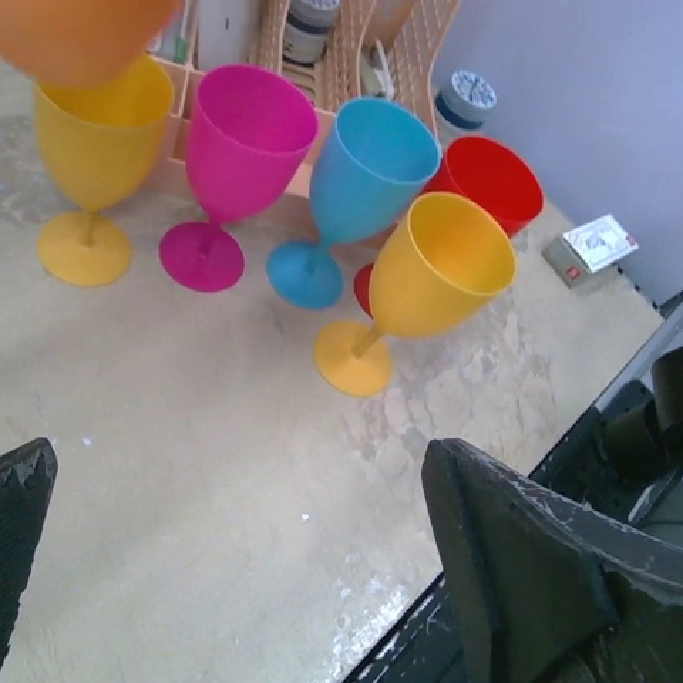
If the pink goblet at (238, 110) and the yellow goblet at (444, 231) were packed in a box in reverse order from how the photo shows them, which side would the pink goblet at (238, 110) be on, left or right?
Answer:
Right
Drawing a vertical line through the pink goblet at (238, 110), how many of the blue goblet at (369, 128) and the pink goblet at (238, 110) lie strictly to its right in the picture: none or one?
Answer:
One
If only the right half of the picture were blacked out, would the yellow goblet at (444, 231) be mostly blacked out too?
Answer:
Yes
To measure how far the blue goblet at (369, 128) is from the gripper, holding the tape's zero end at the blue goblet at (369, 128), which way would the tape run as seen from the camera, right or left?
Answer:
Left
